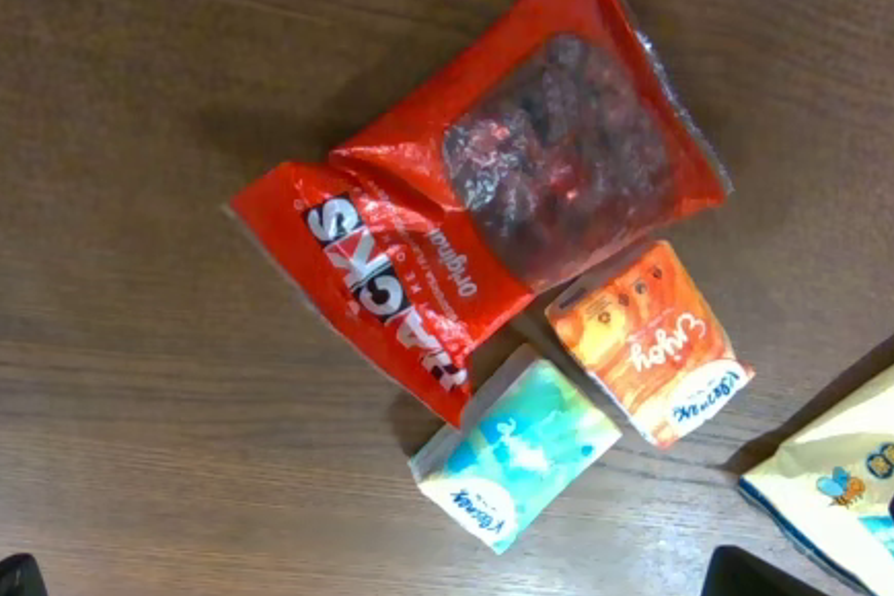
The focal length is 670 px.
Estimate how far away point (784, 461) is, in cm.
30.5
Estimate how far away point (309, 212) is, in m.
0.240
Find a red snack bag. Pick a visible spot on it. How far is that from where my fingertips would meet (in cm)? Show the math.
Where the fingertips would meet: pixel (373, 588), depth ~ 9.5 cm
Red snack bag: pixel (535, 159), depth ~ 23.3 cm
Ahead = object depth - fingertip depth = 23.3 - 9.5 = 13.8 cm
Right of the fingertips ~ 5.5 cm
Down from the fingertips ~ -10.1 cm
Straight-line distance = sqrt(ahead**2 + right**2 + down**2) = sqrt(13.8**2 + 5.5**2 + (-10.1)**2) = 18.0 cm
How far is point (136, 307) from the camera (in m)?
0.265
